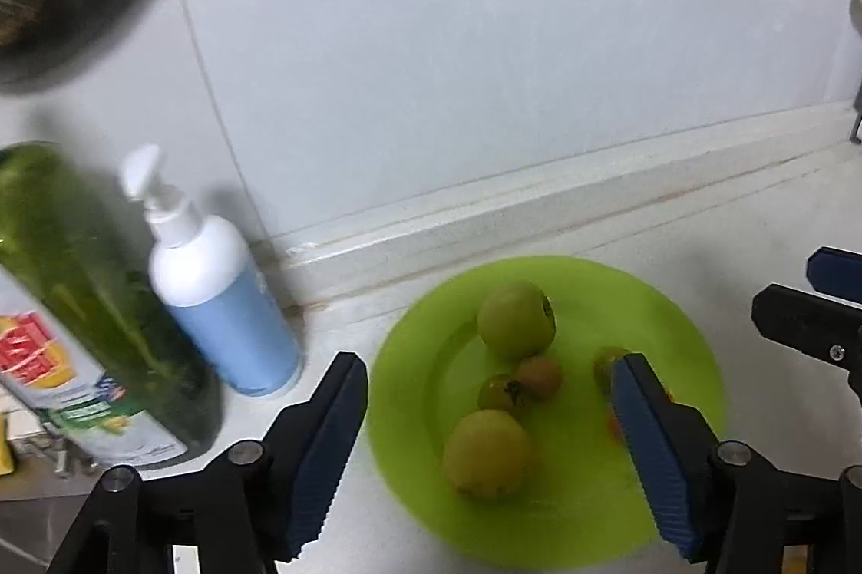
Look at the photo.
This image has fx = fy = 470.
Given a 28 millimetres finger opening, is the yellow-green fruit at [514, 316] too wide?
Yes
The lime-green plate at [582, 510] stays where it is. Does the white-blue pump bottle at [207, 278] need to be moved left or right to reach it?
right
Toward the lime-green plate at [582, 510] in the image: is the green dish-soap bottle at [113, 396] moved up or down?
down
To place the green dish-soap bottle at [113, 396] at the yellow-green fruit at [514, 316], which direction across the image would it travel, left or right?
right
